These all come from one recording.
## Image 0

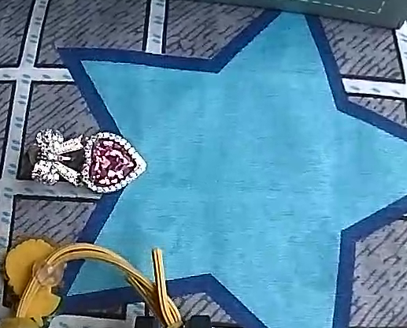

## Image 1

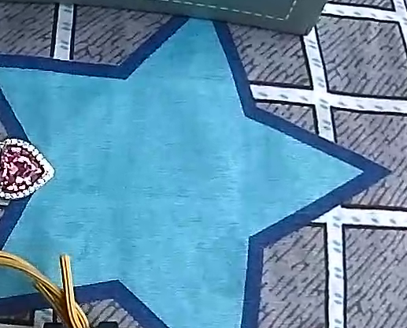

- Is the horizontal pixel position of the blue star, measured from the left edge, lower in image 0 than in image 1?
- no
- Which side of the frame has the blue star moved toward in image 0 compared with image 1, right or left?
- right
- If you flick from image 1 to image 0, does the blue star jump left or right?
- right
